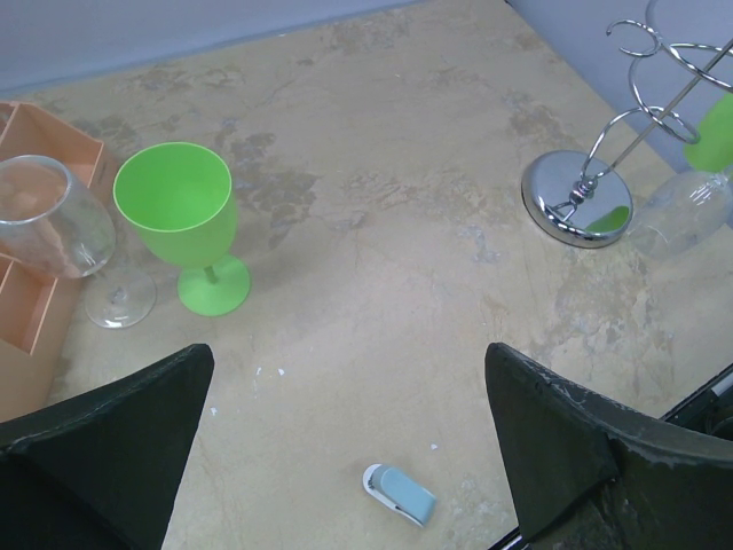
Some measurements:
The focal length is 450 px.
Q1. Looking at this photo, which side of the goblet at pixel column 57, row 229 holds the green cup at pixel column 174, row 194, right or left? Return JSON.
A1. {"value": "right"}

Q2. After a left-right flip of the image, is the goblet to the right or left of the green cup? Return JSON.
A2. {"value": "right"}

